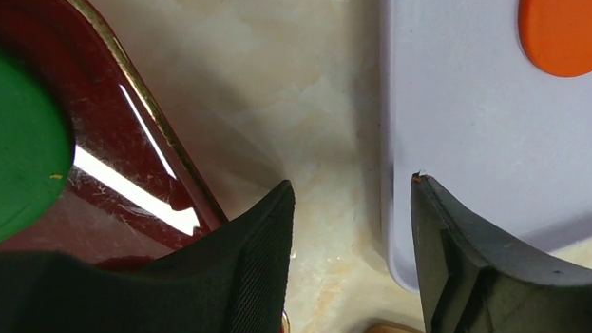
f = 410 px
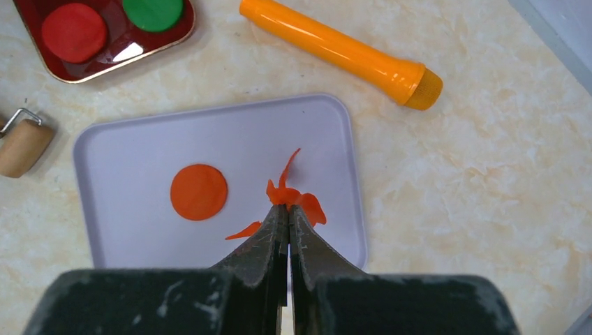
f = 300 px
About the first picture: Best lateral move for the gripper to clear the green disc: right.
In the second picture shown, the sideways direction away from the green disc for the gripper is right.
